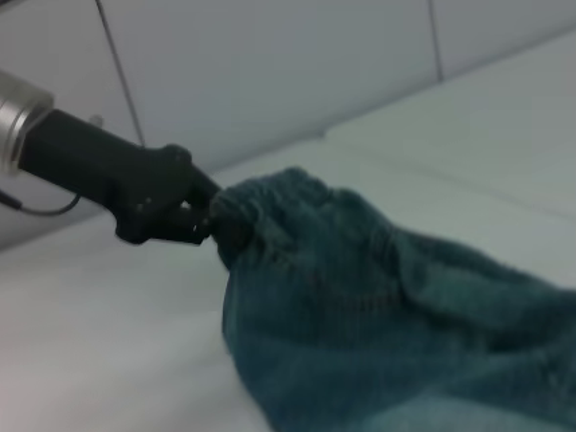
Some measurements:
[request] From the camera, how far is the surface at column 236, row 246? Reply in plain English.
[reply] It's about 521 millimeters away.
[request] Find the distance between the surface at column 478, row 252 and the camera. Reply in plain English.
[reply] It's about 503 millimeters away.
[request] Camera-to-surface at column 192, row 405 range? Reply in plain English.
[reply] Around 483 millimeters.
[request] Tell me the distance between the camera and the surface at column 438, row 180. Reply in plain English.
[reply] About 716 millimeters.
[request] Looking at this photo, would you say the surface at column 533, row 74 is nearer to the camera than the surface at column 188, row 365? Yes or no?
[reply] no
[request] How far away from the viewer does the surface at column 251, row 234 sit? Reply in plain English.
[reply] Looks like 518 millimeters.
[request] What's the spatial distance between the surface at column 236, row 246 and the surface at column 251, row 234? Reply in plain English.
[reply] My estimate is 13 millimeters.
